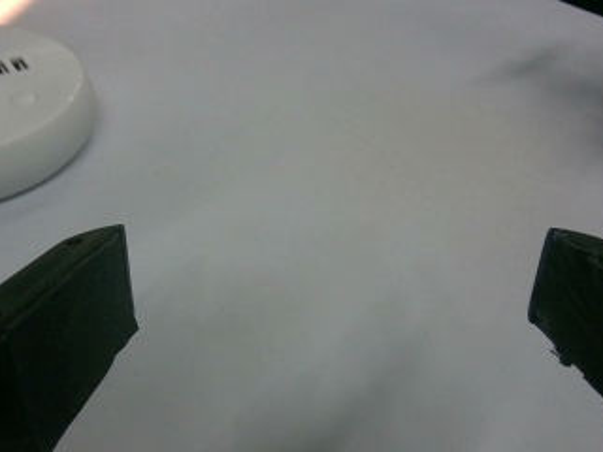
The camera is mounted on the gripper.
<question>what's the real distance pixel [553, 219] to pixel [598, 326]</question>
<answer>Best guess: 18.5 cm.</answer>
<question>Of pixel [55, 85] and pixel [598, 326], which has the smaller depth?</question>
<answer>Pixel [598, 326] is closest.</answer>
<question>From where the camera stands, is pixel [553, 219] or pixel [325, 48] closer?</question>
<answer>Pretty sure it's pixel [553, 219].</answer>
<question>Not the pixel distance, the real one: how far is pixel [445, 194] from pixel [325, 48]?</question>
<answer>I'd say 16.5 cm.</answer>
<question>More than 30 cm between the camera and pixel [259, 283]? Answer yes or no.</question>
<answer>No</answer>
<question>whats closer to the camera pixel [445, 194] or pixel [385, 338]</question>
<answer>That would be pixel [385, 338].</answer>
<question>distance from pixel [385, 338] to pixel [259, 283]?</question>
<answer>I'd say 5.7 cm.</answer>
